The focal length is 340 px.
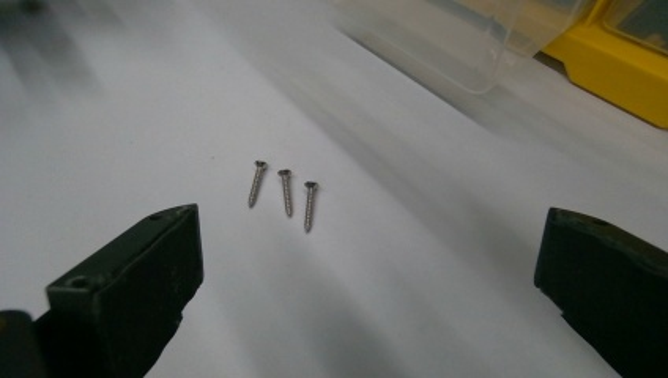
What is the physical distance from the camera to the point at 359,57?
21.7 centimetres

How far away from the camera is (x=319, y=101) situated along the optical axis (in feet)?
0.655

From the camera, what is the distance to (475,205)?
0.157 metres

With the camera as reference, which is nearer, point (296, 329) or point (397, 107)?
point (296, 329)

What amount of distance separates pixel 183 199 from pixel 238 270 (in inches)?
1.99

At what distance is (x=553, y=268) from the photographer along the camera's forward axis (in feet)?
0.267

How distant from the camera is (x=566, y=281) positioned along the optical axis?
0.078 m

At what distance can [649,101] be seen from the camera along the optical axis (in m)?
0.167

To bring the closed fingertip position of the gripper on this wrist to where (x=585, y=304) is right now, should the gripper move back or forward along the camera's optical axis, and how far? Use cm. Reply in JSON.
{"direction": "back", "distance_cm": 3.8}

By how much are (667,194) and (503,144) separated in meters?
0.072

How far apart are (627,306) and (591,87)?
0.164 meters

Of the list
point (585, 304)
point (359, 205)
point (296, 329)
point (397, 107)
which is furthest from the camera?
point (397, 107)

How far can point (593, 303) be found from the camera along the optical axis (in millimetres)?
72

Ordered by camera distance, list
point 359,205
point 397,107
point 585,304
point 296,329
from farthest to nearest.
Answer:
point 397,107, point 359,205, point 296,329, point 585,304

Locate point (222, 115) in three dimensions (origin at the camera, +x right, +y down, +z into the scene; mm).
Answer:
(-65, -43, 200)

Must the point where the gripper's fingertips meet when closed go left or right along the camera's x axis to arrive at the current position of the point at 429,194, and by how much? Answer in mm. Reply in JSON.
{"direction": "right", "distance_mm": 37}

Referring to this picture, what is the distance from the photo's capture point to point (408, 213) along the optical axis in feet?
0.519

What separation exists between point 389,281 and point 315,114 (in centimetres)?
10.2

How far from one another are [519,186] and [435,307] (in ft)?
0.236

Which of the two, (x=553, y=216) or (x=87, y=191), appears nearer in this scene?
(x=553, y=216)

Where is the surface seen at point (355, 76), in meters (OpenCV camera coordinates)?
(0.013, -0.068, 0.208)

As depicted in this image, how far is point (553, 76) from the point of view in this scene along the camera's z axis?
0.644 feet

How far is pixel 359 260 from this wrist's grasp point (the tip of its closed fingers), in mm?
44

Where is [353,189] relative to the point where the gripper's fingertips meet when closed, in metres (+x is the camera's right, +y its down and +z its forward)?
(0.001, -0.006, 0.055)

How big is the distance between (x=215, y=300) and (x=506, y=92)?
0.186 metres

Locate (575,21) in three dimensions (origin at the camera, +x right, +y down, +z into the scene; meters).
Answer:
(0.128, -0.088, 0.179)

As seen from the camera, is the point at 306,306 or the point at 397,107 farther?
the point at 397,107
